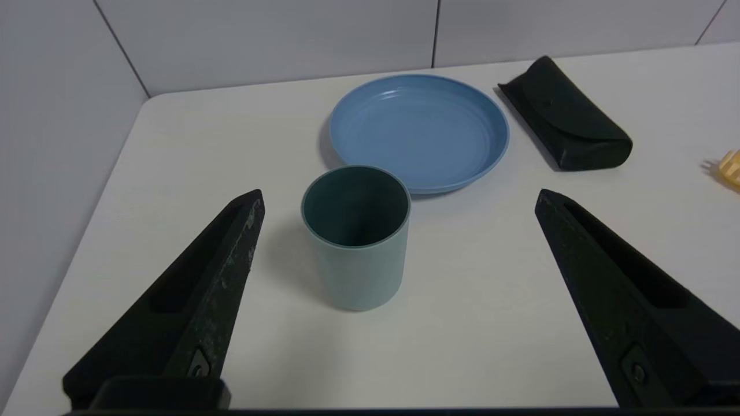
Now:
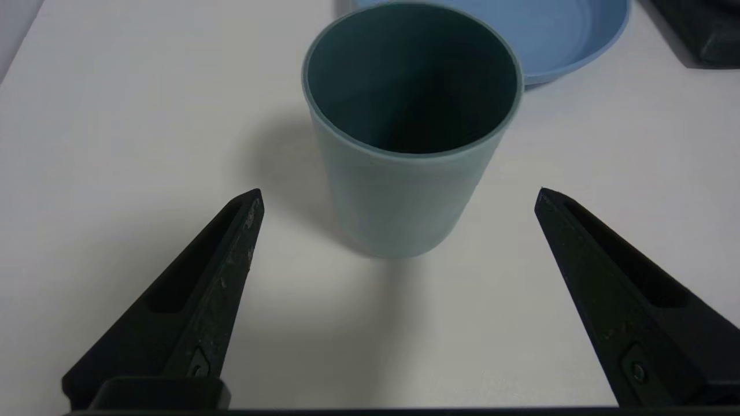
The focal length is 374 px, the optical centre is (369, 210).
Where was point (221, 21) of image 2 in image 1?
[242, 156]
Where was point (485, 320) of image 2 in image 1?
[423, 346]
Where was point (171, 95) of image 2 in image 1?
[210, 209]
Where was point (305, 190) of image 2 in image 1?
[303, 269]
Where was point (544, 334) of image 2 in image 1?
[461, 353]
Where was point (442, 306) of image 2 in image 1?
[395, 339]
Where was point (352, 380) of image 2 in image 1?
[338, 391]
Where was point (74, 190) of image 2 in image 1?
[146, 278]
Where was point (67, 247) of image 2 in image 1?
hidden
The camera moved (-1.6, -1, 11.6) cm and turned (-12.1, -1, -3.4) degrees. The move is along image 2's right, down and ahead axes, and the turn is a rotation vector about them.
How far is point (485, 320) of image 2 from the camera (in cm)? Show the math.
Match in image 1: (423, 346)
Lens distortion: small
With the camera's turn undone = (423, 346) rotated by (12.1, 1, 3.4) degrees = (421, 265)
Disparity in x = 421 - 485 = -64 px
Pixels from centre = 421 - 369 = 52 px
Depth = (focal length * move right - pixels from centre * move ahead) / disparity = (374 * (-1.6) - 52 * 11.6) / (-64) = (-598.4 - 603.2) / (-64) = -1201.6 / (-64) = 18.8 cm
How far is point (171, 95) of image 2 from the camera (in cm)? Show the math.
Match in image 1: (210, 209)
Lens distortion: small
With the camera's turn undone = (210, 209) rotated by (12.1, 1, 3.4) degrees = (216, 120)
Disparity in x = 216 - 171 = 45 px
Pixels from centre = 216 - 369 = -153 px
Depth = (focal length * move right - pixels from centre * move ahead) / disparity = (374 * (-1.6) - (-153) * 11.6) / 45 = (-598.4 - (-1774.8)) / 45 = 1176.4 / 45 = 26.1 cm
